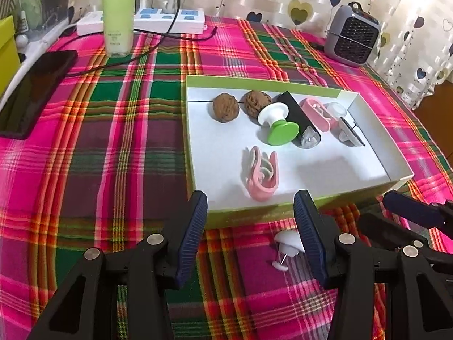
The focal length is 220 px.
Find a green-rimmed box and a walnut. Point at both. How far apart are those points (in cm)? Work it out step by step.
Green-rimmed box: pixel (337, 173), depth ≈ 22.6 cm
Walnut: pixel (227, 109), depth ≈ 21.7 cm
Gap in the image plane ≈ 13.4 cm
Depth gap = 22.6 − 21.7 = 0.9 cm
Straight-line distance = √(gap in the image plane² + depth gap²) = √(13.4² + 0.9²) = 13.4 cm
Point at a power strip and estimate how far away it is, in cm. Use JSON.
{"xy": [150, 19], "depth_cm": 32.6}
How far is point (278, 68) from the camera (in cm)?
34.7
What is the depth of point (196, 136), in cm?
21.0
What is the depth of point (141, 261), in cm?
6.1
